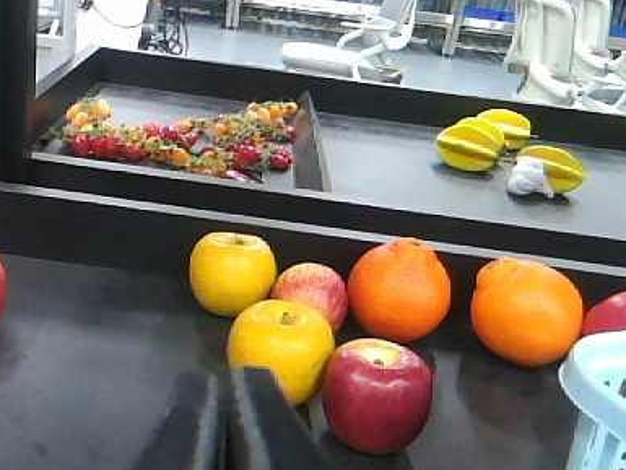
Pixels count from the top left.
Along the viewing direction, how far away is pixel (101, 287)?
Pixel (101, 287) appears at a camera distance of 77.7 cm.
Along the viewing direction, how far away is pixel (345, 155)?
Pixel (345, 155) appears at a camera distance of 133.4 cm.
Along the viewing direction, how far away is pixel (21, 171)?
Pixel (21, 171) appears at a camera distance of 84.8 cm.
